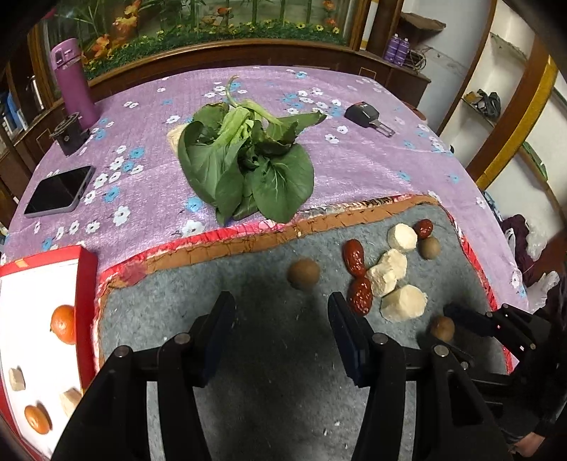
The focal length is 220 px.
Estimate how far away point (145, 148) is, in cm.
23.2
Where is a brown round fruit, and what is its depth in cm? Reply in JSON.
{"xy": [304, 272], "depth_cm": 14.5}
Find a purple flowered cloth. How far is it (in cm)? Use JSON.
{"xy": [138, 204], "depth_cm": 18.7}
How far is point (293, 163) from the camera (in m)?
0.17
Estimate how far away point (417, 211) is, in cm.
19.8
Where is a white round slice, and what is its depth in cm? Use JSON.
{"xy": [402, 237], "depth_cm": 17.3}
